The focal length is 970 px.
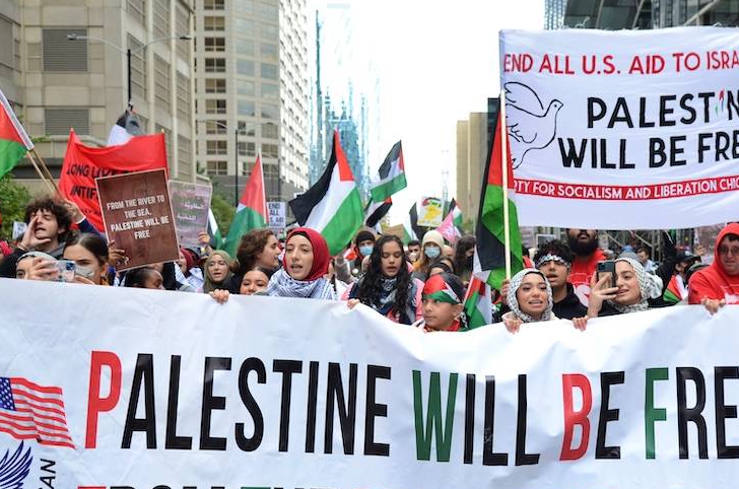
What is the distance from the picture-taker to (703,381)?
4.23m

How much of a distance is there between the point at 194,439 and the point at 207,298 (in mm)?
636

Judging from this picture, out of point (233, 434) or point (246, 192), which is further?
point (246, 192)

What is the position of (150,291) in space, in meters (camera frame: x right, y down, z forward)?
(-0.97, 0.21, 4.40)

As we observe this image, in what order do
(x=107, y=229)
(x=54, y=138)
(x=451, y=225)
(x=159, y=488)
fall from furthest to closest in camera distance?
(x=54, y=138) > (x=451, y=225) > (x=107, y=229) > (x=159, y=488)

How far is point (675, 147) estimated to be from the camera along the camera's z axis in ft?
18.3

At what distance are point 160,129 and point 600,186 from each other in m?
51.3

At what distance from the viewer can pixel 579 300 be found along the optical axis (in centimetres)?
605

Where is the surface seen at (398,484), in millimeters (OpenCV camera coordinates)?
(127, 1058, 4218)

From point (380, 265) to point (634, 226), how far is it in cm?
245

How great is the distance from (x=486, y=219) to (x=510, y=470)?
7.25 feet

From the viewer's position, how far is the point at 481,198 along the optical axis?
6.26 metres

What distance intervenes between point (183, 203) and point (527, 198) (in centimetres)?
649

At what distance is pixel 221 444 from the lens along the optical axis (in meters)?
4.28

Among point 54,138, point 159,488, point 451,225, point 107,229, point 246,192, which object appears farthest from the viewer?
point 54,138

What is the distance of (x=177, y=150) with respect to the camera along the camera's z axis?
59.1 metres

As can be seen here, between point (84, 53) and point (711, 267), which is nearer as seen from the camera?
point (711, 267)

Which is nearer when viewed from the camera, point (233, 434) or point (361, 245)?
point (233, 434)

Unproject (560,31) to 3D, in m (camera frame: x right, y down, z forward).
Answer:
(1.10, -1.22, 5.58)

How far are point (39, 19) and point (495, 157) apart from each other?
153 feet

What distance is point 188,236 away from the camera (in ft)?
37.0

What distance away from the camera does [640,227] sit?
5.59m

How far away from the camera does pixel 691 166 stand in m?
5.59
